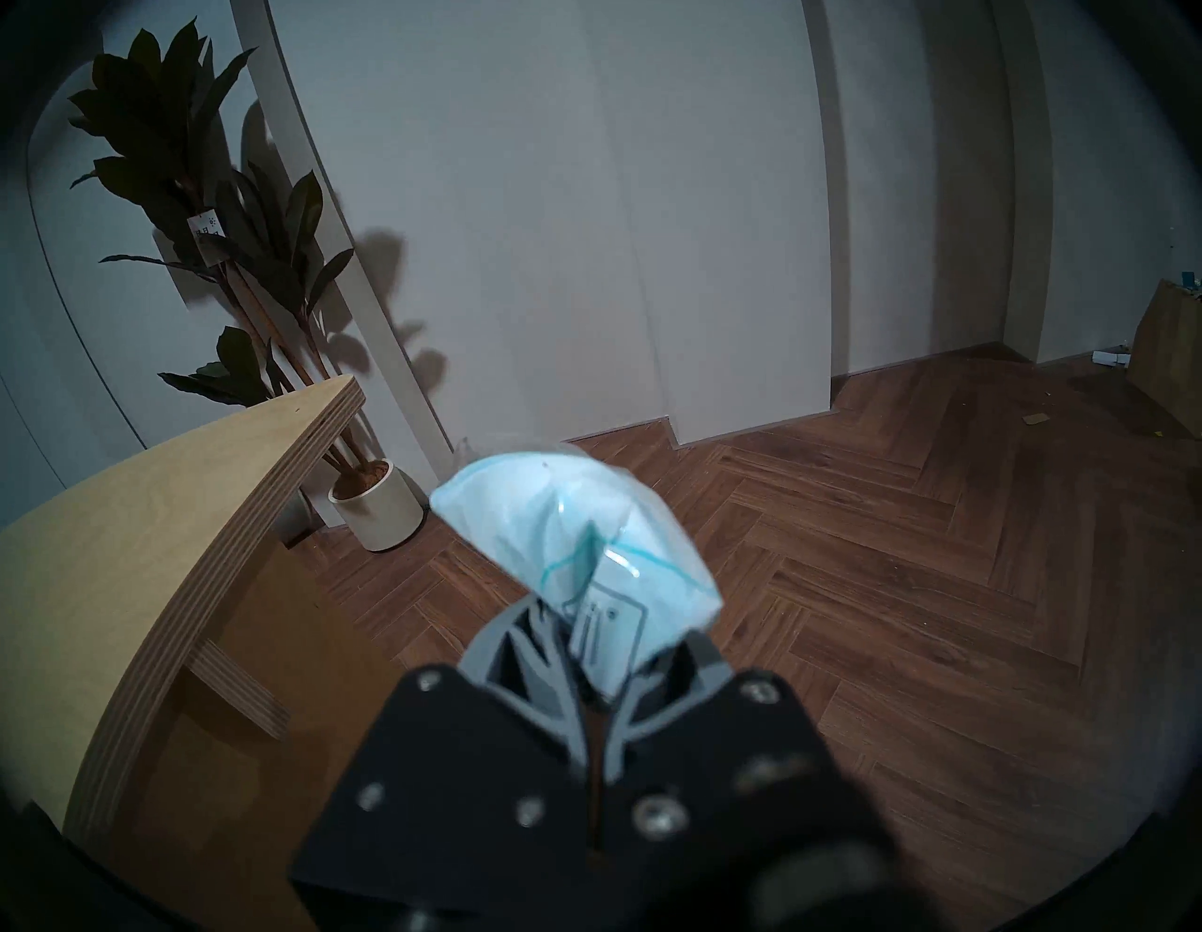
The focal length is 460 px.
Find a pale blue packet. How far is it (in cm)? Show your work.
Position in the image: (571, 540)
Edge pixels: (500, 454), (674, 644)
Apparent size = √((674 − 500)² + (644 − 454)²) = 258 px
True size ≈ 5.9 cm
Depth = focal length × true size / apparent size = 460 × 5.9 / 258 = 10.5 cm
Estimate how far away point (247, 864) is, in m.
0.180
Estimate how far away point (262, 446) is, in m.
0.237
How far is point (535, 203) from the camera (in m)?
1.220
